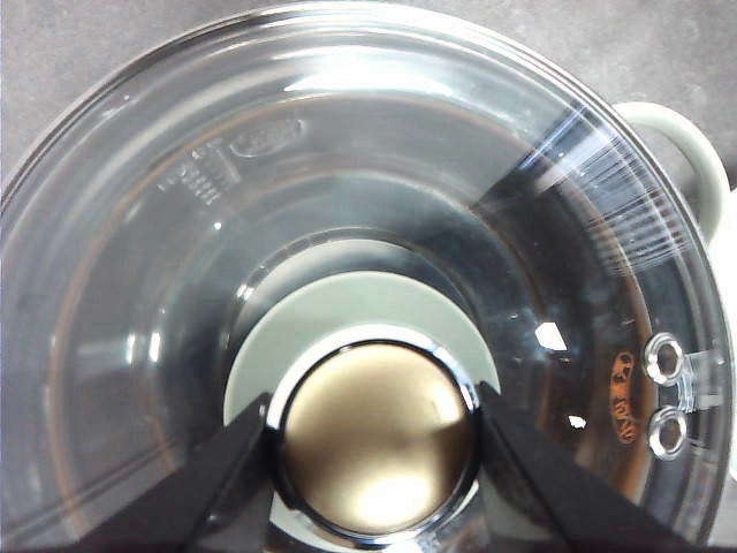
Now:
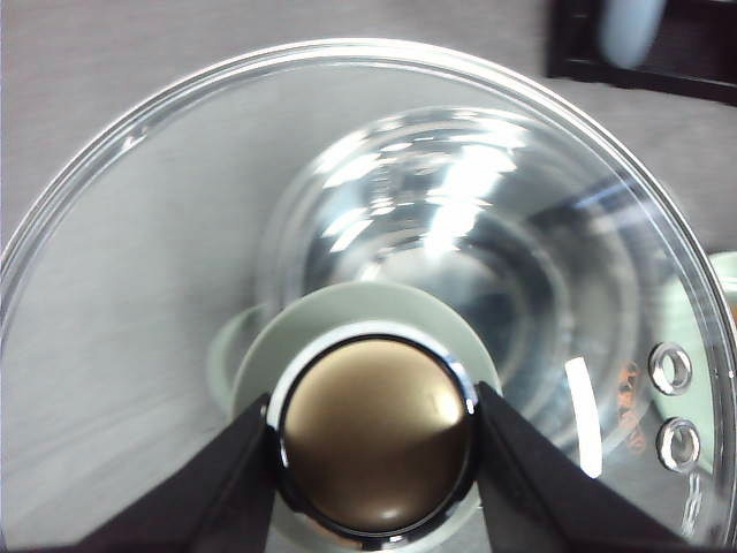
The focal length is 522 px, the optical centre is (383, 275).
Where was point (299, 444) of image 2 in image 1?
moved
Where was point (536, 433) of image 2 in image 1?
on the gripper
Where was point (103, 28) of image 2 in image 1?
out of view
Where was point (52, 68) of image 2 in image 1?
out of view
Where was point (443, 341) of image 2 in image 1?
moved
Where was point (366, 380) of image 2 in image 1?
moved
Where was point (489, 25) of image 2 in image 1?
out of view
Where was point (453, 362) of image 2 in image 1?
moved
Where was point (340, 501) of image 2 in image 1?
moved
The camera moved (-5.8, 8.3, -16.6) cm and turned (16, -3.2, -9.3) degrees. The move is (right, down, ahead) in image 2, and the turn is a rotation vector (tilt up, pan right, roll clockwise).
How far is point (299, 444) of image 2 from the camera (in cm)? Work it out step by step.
Same point in image 1: it moved, so can't triangulate
Depth by eye ≈ 10.3 cm
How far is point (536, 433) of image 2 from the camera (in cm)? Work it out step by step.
Same point in image 1: it moves with the camera, so can't triangulate
Depth by eye ≈ 10.0 cm
